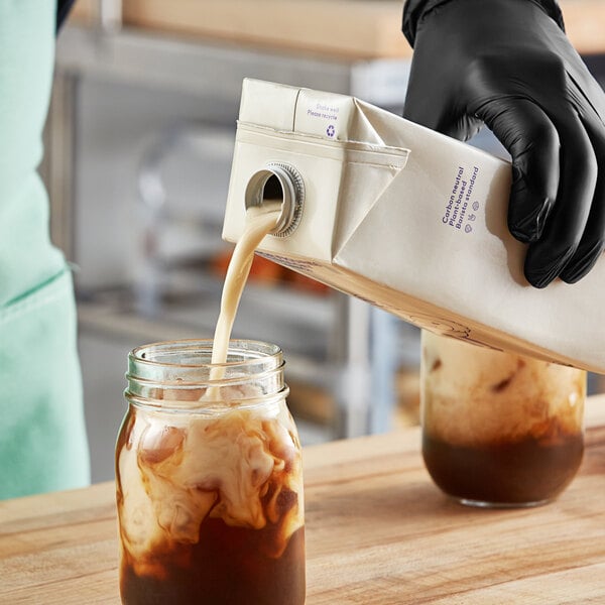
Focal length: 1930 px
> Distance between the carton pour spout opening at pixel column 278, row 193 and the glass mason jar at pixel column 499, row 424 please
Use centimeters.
19.3
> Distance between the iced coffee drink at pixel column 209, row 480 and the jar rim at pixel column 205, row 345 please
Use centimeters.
8.4
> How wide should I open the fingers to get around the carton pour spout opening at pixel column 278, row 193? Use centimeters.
3.0
